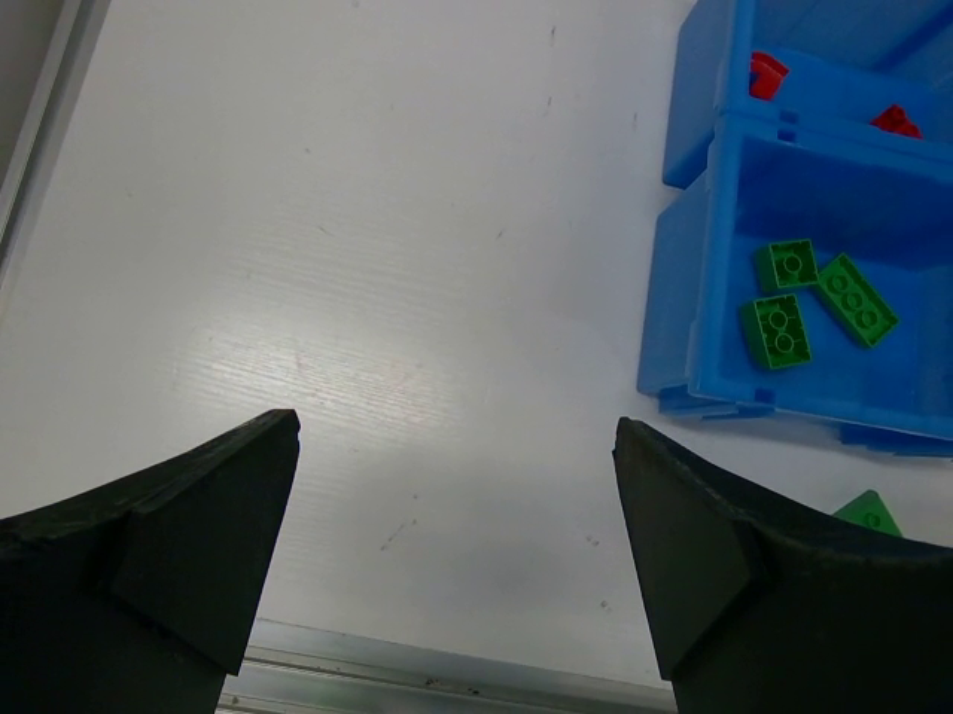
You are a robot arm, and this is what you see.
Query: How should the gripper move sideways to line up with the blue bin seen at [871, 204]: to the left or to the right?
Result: right
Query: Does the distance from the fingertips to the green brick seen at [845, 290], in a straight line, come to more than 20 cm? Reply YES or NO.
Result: YES
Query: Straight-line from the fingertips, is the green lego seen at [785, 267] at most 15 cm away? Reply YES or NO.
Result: NO
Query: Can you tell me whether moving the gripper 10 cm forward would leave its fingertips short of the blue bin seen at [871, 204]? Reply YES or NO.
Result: YES
